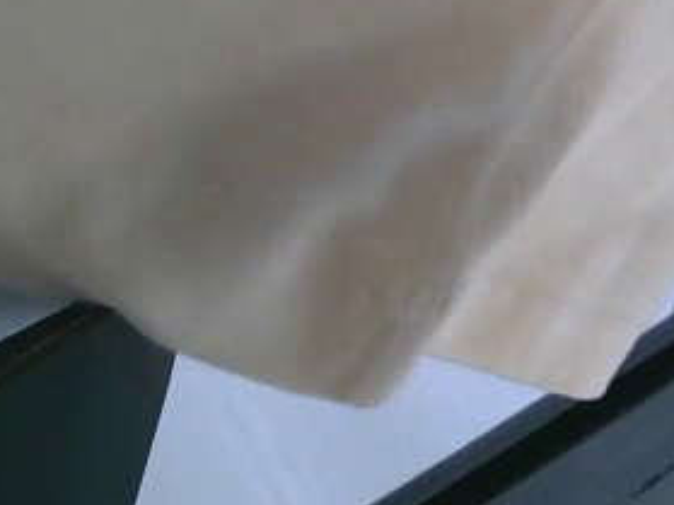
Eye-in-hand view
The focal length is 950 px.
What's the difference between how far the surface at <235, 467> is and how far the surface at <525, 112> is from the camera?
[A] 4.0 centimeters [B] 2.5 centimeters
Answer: A
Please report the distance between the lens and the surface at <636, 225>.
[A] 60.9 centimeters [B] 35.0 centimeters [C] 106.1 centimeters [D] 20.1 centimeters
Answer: D
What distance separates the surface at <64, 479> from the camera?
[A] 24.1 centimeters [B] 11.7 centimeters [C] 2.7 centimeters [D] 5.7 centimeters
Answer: B
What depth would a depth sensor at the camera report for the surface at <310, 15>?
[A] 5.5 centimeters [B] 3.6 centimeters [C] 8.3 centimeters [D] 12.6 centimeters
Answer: D
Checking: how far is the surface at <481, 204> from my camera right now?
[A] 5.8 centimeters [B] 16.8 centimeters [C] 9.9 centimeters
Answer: B
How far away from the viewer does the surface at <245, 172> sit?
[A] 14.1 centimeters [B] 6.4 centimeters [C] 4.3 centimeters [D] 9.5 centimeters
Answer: A
